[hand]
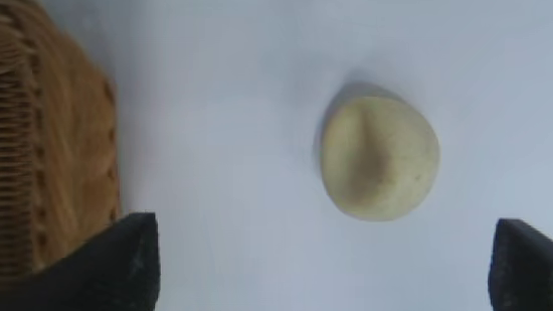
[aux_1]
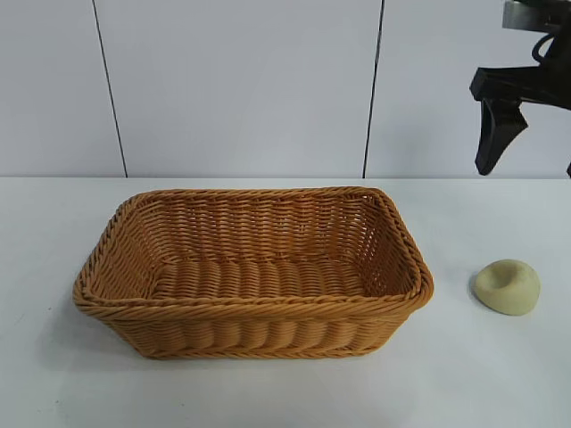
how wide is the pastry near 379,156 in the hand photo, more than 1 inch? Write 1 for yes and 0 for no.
1
